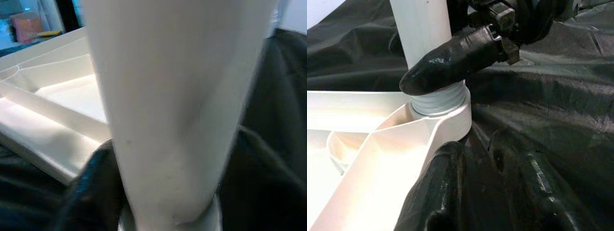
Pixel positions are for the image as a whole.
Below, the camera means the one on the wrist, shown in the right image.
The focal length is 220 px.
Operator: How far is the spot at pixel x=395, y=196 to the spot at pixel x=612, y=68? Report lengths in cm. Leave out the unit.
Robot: 22.9
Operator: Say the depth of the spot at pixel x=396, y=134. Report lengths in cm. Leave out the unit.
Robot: 16.8
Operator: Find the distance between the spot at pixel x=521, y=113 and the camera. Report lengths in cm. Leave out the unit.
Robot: 19.7
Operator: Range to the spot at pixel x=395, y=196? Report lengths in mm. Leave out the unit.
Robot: 152
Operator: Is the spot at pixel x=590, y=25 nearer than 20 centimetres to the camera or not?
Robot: No
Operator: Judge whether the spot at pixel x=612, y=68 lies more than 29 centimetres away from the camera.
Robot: No
